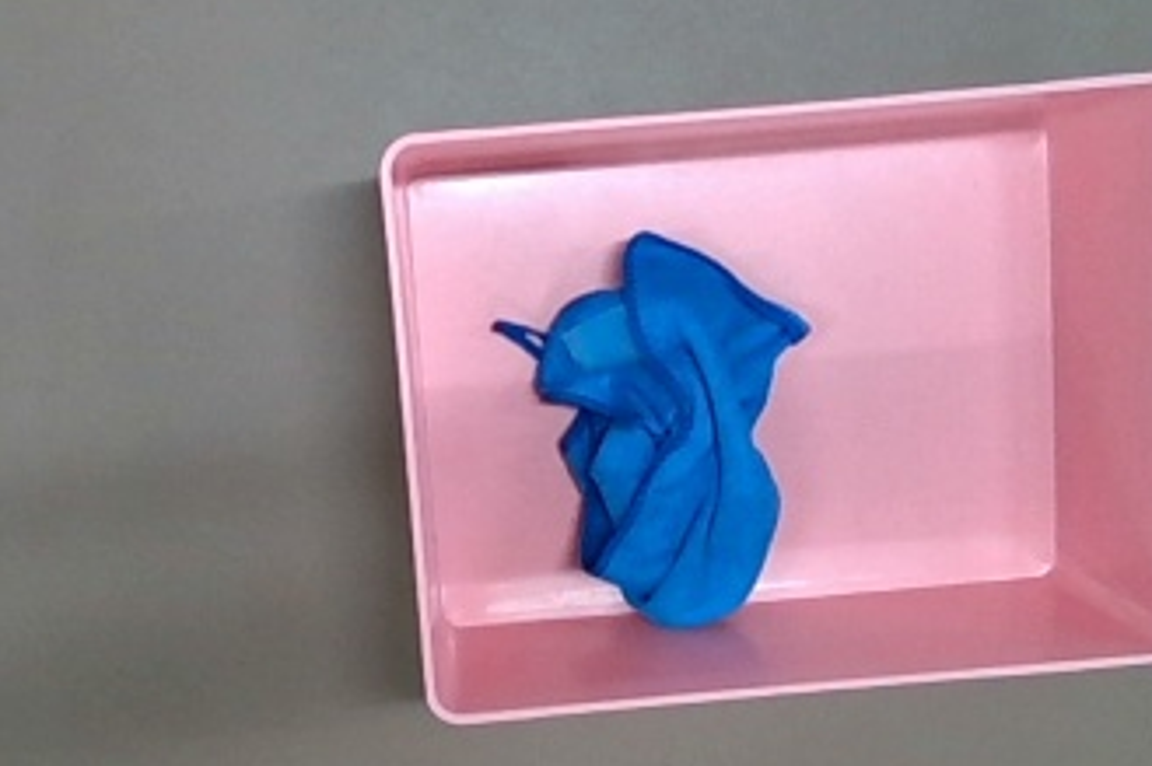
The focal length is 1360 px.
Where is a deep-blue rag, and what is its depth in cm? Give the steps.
Location: (677, 428)
Opposite edges: (624, 254), (750, 591)
Size in the image = √((750 - 624)² + (591 - 254)²) = 360 px
Physical size ≈ 16.5 cm
Depth = focal length × physical size / size in the image = 1360 × 16.5 / 360 = 62.3 cm
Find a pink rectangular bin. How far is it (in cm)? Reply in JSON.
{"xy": [1118, 376], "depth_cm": 59.1}
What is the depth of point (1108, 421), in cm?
60.2
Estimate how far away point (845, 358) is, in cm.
63.8
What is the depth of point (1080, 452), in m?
0.625
